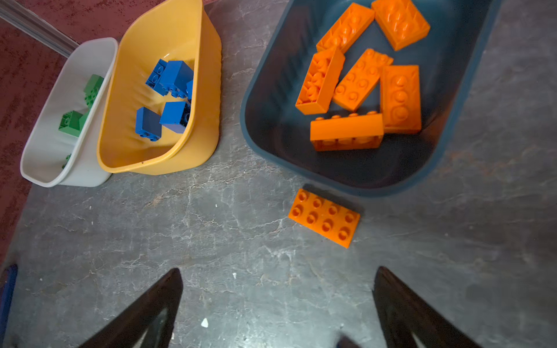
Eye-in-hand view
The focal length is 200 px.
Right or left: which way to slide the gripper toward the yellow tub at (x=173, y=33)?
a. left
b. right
a.
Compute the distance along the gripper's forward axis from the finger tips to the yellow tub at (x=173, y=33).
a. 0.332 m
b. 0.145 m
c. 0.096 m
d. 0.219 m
a.
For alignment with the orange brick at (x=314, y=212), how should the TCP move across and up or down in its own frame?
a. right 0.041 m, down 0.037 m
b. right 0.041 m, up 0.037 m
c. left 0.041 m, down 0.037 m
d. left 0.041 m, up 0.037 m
a.
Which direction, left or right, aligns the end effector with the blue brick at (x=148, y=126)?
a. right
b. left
b.
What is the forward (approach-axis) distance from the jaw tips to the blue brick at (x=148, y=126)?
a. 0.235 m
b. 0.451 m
a.
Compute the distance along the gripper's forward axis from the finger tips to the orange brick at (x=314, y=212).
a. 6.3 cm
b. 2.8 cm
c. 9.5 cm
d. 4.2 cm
c.
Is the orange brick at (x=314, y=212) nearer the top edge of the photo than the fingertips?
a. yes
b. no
a.
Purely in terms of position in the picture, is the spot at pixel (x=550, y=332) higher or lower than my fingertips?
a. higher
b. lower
b.
